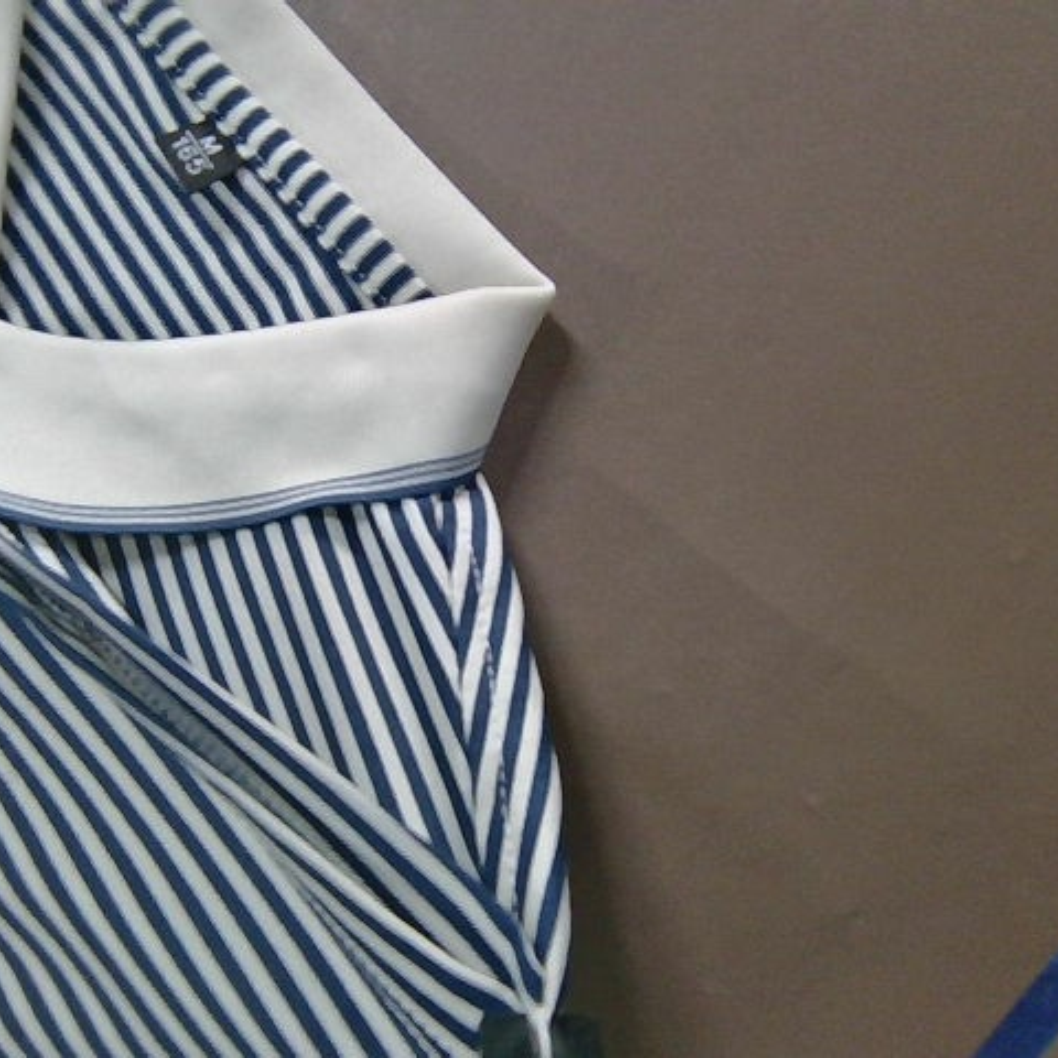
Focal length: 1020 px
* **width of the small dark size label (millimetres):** 14
